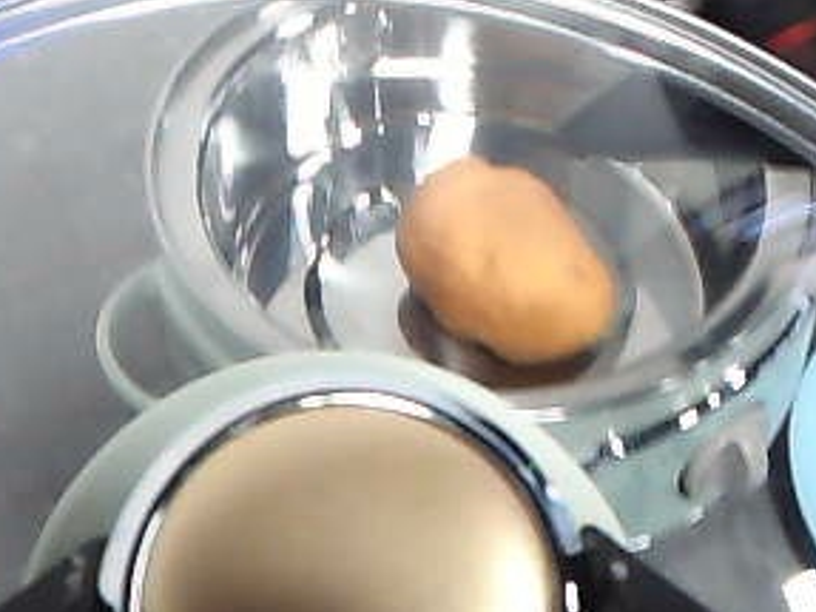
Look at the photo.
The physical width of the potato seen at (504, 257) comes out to 3.3 in.
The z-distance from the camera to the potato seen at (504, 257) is 17.2 in.
